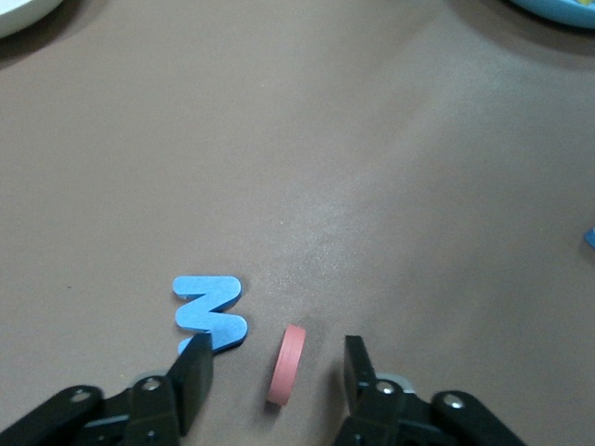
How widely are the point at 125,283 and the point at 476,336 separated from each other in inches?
6.86

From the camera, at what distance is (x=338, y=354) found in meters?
0.168

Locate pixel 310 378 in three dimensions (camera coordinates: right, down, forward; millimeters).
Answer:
(4, 68, 162)

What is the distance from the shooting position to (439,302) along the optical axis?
184 millimetres

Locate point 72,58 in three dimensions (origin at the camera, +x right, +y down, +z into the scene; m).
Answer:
(-0.148, -0.109, 0.231)

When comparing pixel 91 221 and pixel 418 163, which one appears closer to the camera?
pixel 91 221

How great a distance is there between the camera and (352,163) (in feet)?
0.714

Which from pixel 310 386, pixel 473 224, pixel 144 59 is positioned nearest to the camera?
pixel 310 386

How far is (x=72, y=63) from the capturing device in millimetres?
229

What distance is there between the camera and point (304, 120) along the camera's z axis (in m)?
0.228

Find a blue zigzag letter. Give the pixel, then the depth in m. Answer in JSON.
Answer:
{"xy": [210, 314], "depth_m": 0.163}

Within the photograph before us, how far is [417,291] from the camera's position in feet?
0.609

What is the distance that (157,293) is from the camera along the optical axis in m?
0.172

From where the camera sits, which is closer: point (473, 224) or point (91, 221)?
point (91, 221)

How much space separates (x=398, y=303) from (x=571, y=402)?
0.091m

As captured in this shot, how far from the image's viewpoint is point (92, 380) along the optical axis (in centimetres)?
15.3

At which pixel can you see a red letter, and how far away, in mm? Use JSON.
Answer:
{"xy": [286, 364], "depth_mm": 134}

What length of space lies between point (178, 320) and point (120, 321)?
2.9cm

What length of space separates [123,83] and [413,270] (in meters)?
0.210
